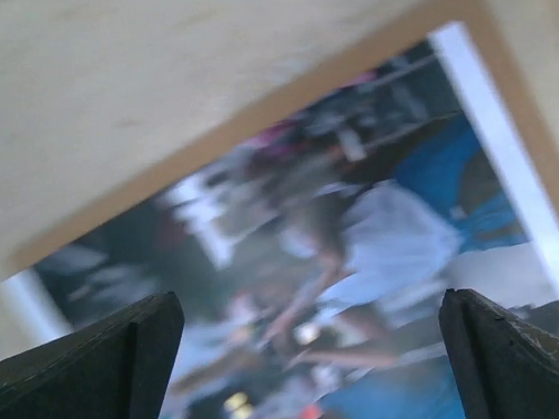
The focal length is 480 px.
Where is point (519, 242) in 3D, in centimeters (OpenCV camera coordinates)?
(13.4, 1.8, 25.1)

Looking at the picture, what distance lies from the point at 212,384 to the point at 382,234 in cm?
13.7

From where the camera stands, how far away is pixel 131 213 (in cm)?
28.2

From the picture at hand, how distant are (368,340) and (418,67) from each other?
156 millimetres

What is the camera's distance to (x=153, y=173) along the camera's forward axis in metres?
0.28

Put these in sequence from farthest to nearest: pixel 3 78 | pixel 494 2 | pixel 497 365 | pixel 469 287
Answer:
pixel 3 78
pixel 469 287
pixel 494 2
pixel 497 365

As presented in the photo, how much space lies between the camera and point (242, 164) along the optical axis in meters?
0.27

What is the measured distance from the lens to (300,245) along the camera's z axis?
27.0 centimetres

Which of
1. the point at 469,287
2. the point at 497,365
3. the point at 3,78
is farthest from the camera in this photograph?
the point at 3,78

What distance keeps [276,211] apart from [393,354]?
0.11 m

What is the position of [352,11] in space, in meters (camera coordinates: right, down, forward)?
(0.038, -0.103, 0.247)

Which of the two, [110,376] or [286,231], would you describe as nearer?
[110,376]

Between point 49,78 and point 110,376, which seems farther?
point 49,78

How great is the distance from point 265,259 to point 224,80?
10.1 centimetres

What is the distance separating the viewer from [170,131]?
273 mm

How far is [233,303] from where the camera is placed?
0.923ft

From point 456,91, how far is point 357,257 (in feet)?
0.34

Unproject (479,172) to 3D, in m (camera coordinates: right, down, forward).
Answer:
(0.109, -0.020, 0.248)

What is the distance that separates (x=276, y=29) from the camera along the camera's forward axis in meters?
0.26

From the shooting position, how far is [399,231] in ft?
0.85

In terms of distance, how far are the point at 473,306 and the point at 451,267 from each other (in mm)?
146

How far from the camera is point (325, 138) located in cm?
25.8

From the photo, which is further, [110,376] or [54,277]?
[54,277]
